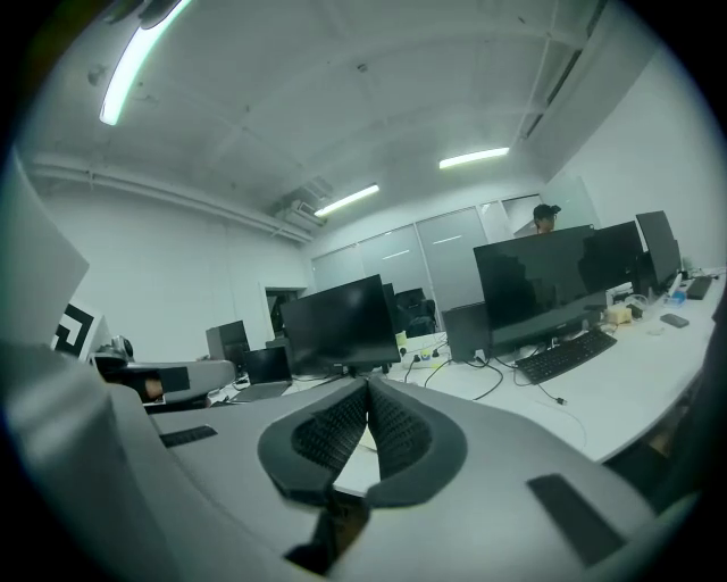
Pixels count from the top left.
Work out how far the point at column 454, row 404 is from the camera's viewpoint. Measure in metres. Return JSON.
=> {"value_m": 0.06}
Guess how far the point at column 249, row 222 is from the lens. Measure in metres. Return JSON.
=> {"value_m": 2.62}
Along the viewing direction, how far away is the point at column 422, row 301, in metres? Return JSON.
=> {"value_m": 1.83}
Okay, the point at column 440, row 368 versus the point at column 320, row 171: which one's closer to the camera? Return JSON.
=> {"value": "point at column 440, row 368"}
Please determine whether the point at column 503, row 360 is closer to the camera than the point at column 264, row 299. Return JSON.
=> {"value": true}
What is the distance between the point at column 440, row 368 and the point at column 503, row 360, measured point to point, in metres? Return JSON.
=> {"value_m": 0.28}
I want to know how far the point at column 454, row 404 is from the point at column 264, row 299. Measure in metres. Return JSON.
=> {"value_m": 3.51}
